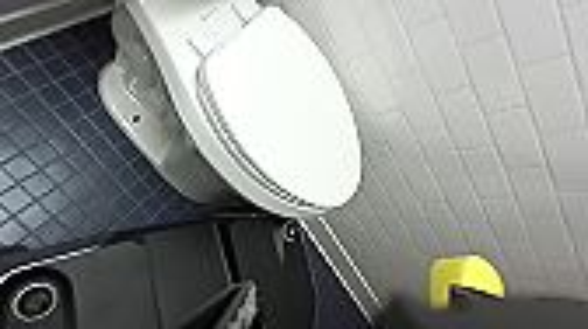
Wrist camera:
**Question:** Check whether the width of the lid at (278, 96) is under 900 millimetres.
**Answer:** Yes

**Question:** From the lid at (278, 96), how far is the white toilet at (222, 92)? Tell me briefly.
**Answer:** Looks like 130 millimetres.

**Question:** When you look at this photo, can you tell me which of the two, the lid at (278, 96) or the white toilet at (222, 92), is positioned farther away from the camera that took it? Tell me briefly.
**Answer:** The lid sits farther back.

